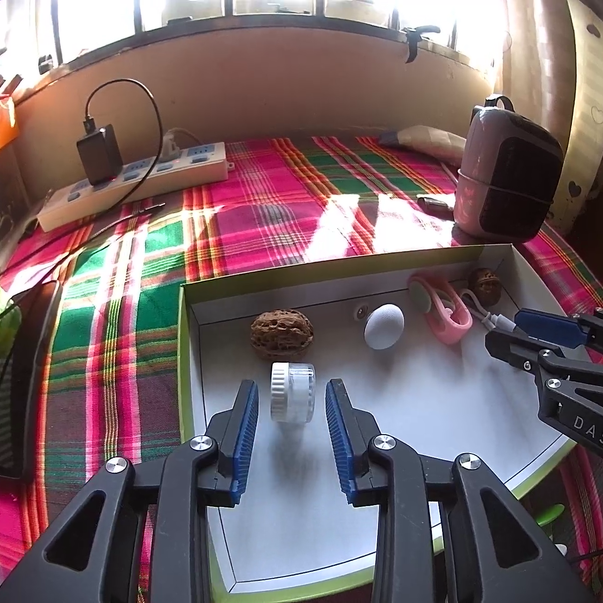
Putting the white lid and the white power strip in a lunchbox without changing their sideways order in the image, on which side does the white power strip end up: right or left? Answer: left
If the white lid were nudged slightly to the left in the image, would the gap between it and the white power strip in the photo shrink? Answer: yes
If a torch held at the camera lights two identical objects, which ends up lit more strongly, the white lid or the white power strip? Answer: the white lid
Starting a slow upward pan at the bottom of the picture, which would a viewer see before the other: the walnut or the white power strip? Answer: the walnut
Reading the image from its top edge downward, does the white power strip come after the white lid? Answer: no
With view-space z negative in front of the camera, would the white power strip or the white lid have a z of smaller magnitude? Answer the white lid or the white power strip. Answer: the white lid
